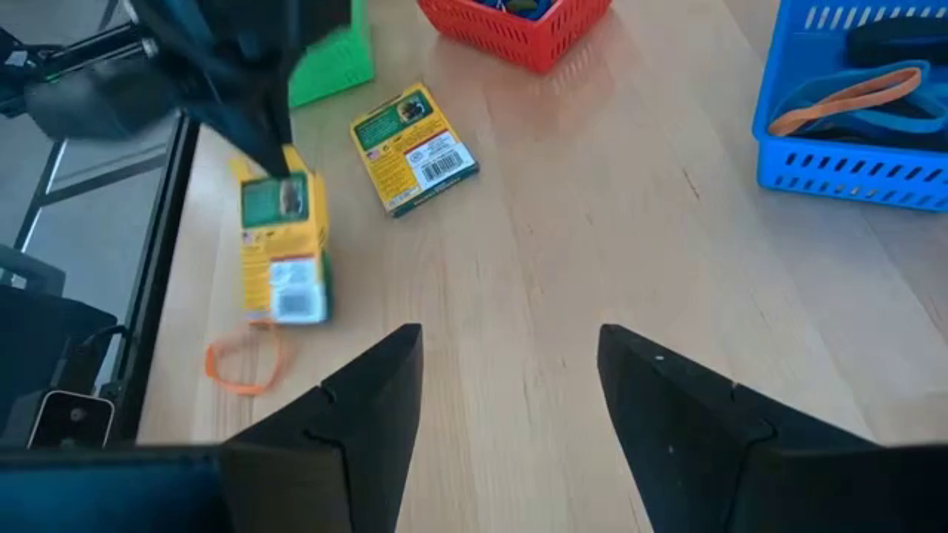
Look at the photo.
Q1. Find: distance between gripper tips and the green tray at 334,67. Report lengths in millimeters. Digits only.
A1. 370

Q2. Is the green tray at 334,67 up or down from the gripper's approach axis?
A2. up

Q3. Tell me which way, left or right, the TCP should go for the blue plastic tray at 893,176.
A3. right

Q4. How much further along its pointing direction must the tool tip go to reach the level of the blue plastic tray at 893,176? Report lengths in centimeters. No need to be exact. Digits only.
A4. 13

